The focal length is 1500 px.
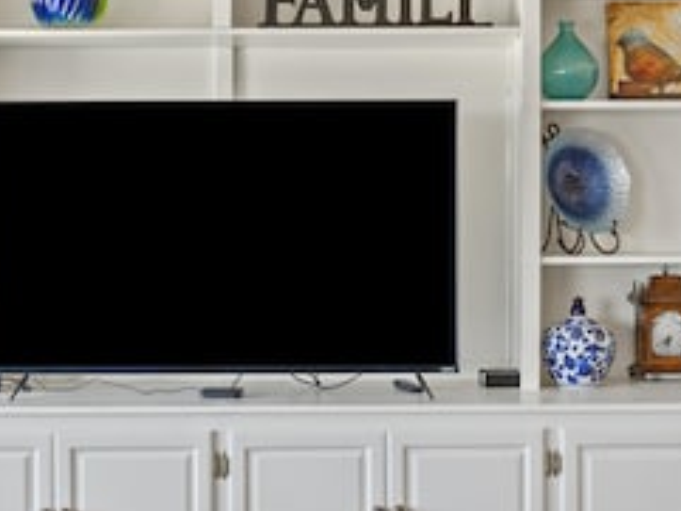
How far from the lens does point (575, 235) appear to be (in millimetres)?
4330

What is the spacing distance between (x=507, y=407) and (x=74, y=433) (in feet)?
3.54

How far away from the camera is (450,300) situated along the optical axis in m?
3.93

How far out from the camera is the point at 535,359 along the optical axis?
404 cm

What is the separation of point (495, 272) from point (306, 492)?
3.11 ft

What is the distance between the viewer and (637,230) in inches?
172

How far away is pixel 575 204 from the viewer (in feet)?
14.0

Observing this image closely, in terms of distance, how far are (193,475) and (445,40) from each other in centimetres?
136

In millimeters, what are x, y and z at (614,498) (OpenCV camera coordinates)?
(683, 607, 3820)

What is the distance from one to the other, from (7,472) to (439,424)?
1.09m

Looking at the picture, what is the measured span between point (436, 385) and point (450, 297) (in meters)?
0.33

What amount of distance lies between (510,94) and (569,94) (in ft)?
0.60

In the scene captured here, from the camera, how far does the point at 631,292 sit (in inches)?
172

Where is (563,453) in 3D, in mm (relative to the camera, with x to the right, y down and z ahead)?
(555, 494, 3808)

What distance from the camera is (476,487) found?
3788 millimetres

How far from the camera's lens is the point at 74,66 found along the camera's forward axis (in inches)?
167

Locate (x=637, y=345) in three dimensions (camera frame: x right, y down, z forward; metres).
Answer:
(0.84, 0.26, 4.33)

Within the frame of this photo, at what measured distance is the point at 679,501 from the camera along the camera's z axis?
3.83 m
